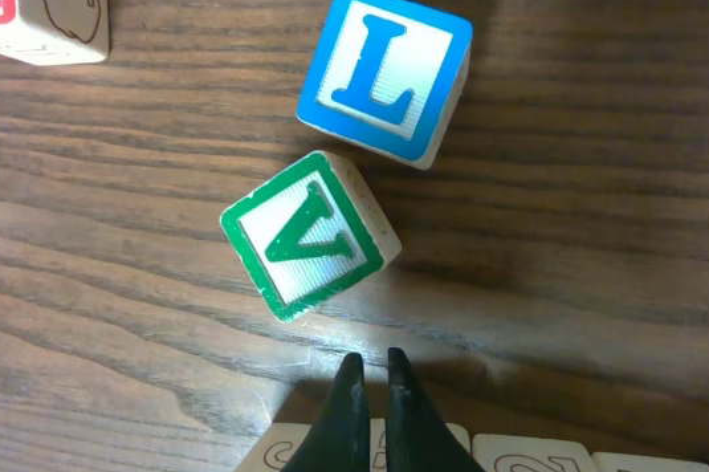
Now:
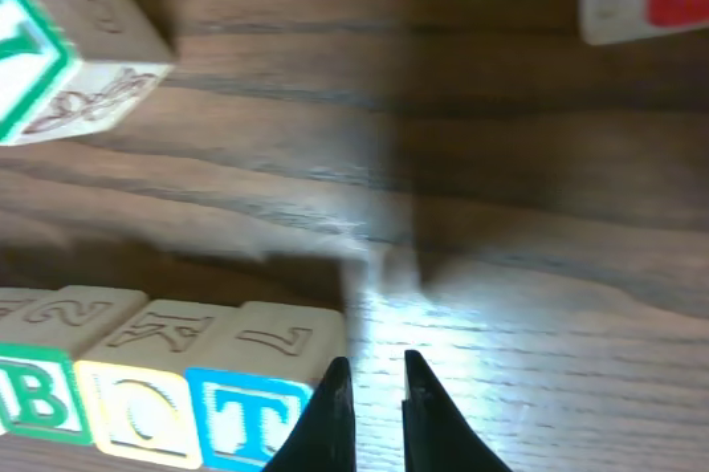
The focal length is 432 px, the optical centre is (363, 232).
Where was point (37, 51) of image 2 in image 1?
[347, 254]
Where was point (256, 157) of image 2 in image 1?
[460, 336]
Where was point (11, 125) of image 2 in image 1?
[304, 307]
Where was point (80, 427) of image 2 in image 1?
out of view
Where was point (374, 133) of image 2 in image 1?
[578, 329]
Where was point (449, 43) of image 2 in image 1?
[656, 264]
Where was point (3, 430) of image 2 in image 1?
out of view
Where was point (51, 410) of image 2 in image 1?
out of view
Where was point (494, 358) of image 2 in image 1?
out of view
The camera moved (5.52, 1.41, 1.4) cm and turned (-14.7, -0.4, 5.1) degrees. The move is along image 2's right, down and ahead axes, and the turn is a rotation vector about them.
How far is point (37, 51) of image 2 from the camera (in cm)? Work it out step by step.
In image 1: (347, 254)
Lens distortion: small
Corrected for the turn = (347, 254) rotated by (14.7, 0.4, -5.1) degrees = (347, 143)
Parallax in x = 347 − 37 = 310 px
Pixels from centre = 347 − 363 = -16 px
Depth = (focal length × move right − pixels from centre × move ahead) / parallax = (432 × 5.52 − (-16) × 1.4) / 310 = (2384.64 − (-22.4)) / 310 = 2407.04 / 310 = 7.8 cm
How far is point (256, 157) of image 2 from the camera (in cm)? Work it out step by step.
In image 1: (460, 336)
Lens distortion: small
Corrected for the turn = (460, 336) rotated by (14.7, 0.4, -5.1) degrees = (464, 215)
Parallax in x = 464 − 256 = 208 px
Pixels from centre = 464 − 363 = 101 px
Depth = (focal length × move right − pixels from centre × move ahead) / parallax = (432 × 5.52 − 101 × 1.4) / 208 = (2384.64 − 141.4) / 208 = 2243.24 / 208 = 10.8 cm
